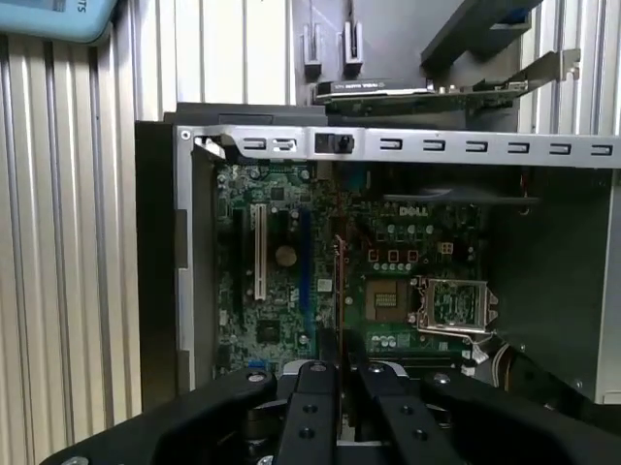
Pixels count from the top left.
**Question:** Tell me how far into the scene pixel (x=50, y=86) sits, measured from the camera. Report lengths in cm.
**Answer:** approx. 35.6 centimeters

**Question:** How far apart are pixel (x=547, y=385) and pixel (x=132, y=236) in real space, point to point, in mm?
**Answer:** approx. 436 millimeters

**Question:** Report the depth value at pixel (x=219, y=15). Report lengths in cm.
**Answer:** approx. 34.8 centimeters

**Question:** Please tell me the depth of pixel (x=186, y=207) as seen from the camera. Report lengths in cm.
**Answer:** approx. 20.0 centimeters

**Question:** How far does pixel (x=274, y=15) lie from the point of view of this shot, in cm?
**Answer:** approx. 34.9 centimeters

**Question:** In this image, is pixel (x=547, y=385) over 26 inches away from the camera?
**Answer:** no

